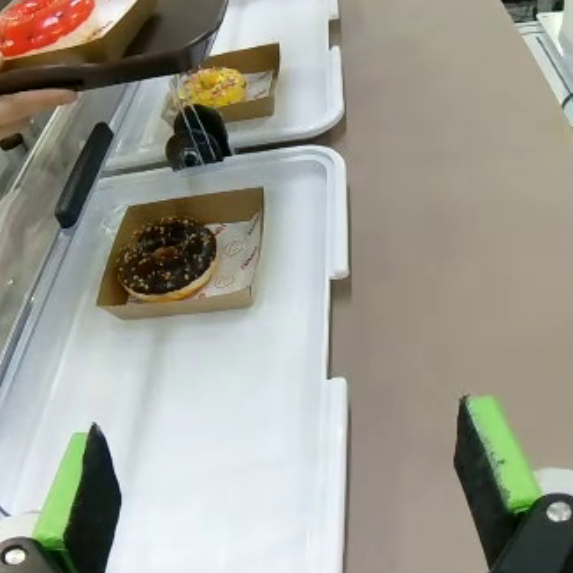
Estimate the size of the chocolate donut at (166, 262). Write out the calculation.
True span: about 9.1 cm
Edge pixels: (118, 259), (215, 259)
Span in the image = 215 - 118 = 97 px
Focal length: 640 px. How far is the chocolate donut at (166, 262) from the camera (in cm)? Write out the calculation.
Distance from the camera = focal length * true span / span in the image = 640 * 9.1 / 97 = 60.0 cm
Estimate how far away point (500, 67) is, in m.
0.693
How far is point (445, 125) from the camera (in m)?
0.640
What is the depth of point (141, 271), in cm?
55.8
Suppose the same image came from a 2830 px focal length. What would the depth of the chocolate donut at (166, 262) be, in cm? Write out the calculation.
Distance from the camera = focal length * true span / span in the image = 2830 * 9.1 / 97 = 265.5 cm
